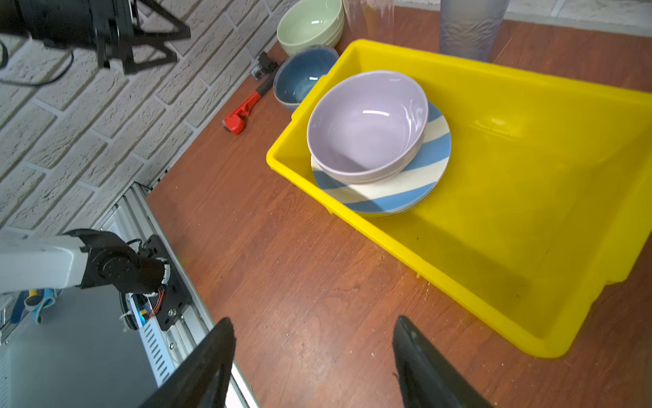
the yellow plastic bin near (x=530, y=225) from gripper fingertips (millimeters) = 326
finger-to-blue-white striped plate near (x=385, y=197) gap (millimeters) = 247
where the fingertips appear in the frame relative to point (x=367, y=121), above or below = below
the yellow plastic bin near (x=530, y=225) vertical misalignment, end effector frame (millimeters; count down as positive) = 66
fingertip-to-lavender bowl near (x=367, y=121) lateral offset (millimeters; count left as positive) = -87
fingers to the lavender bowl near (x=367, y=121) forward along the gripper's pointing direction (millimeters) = 296
